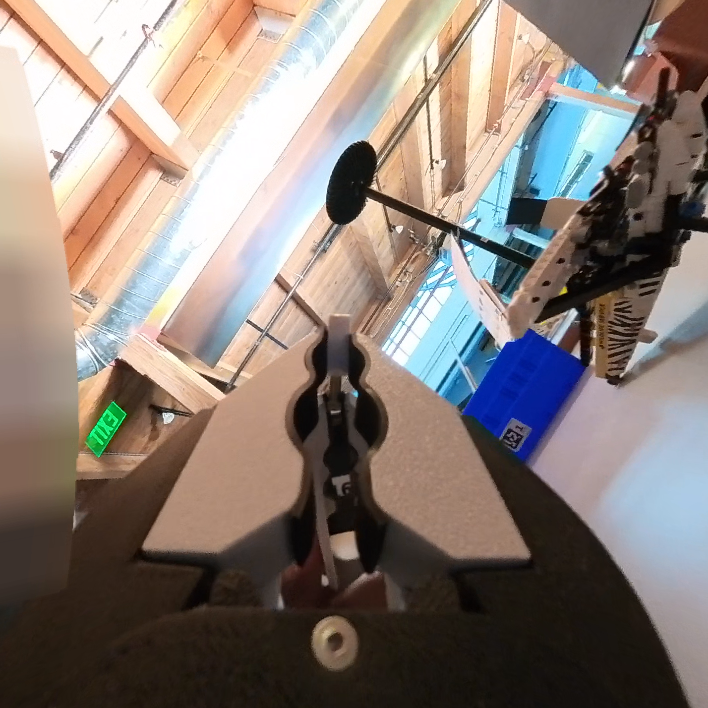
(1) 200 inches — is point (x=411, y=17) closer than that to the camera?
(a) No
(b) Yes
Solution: b
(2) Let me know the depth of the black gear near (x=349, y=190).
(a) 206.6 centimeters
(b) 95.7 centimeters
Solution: a
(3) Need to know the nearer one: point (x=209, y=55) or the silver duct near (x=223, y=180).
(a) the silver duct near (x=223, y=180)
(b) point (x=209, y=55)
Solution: a
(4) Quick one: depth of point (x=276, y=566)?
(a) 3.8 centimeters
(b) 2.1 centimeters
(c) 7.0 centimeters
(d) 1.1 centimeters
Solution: c
